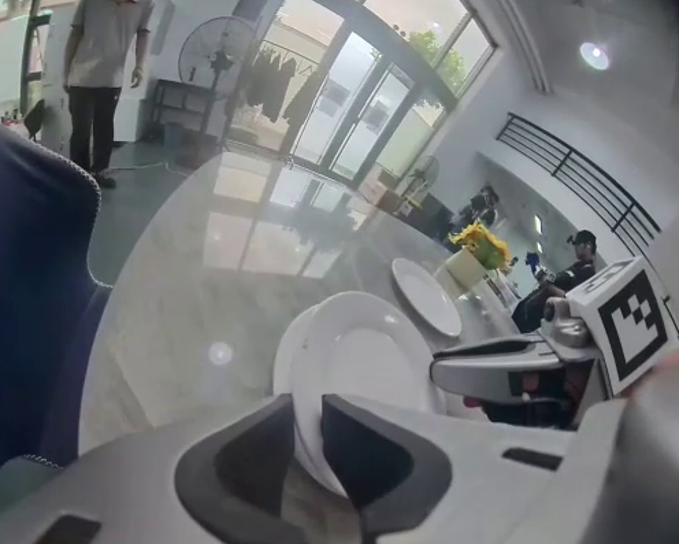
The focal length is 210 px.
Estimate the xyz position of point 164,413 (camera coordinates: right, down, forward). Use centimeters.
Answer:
(-8.8, 7.2, 6.8)

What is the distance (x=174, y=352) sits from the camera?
92mm

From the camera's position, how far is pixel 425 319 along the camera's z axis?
0.266 m

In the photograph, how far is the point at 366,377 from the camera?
150 millimetres

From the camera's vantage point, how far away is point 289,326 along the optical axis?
0.144m

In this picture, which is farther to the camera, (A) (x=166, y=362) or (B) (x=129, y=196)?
(B) (x=129, y=196)

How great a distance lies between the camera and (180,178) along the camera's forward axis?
1.405 metres

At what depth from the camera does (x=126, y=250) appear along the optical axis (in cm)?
76.9

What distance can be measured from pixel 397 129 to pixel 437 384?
4486 millimetres

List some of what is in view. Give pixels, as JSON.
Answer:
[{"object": "person", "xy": [99, 54]}, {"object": "plate", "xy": [368, 345]}]

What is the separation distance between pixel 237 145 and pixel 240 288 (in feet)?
11.412

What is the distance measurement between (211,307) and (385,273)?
249 mm

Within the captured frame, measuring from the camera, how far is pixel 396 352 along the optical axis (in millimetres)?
185

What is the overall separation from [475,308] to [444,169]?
4.720m

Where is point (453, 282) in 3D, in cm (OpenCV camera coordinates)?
(29.9, 2.4, 51.6)

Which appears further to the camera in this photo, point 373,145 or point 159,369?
point 373,145

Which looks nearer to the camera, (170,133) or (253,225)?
(253,225)

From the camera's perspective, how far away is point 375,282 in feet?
0.909
